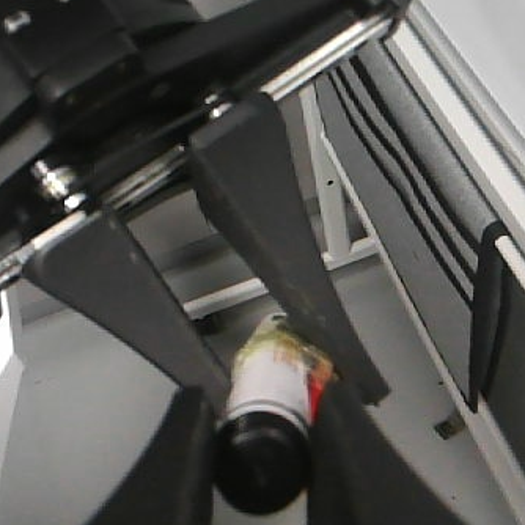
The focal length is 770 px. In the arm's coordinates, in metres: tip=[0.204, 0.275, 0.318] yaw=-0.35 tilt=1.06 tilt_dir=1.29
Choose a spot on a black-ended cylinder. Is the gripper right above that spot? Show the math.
Black-ended cylinder: pixel (264, 423)
Going straight down, the gripper lands at: (271, 444)
Error right in the picture ≈ 0.001 m
Error up in the picture ≈ -0.006 m (measured in the arm's xy plane; from this camera angle, the point appears above the landing spot)
Picture right, in the arm's axes = (cos(yaw), sin(yaw)) = (cos(-0.35), sin(-0.35)) = (0.939, -0.343)
Picture up, in the arm's axes = (-sin(yaw), cos(yaw)) = (0.343, 0.939)
Move = error right × picture right + error up × picture up = 0.001 × (0.939, -0.343) + (-0.006) × (0.343, 0.939) = (-0.001, -0.006) m
Goal = tip + move = (0.204, 0.275) + (-0.001, -0.006) = (0.203, 0.269) m
Length of the move = √((-0.001)² + (-0.006)²) = 0.006 m
Lined up (within 0.02 m)? 0.006 < 0.02, so yes
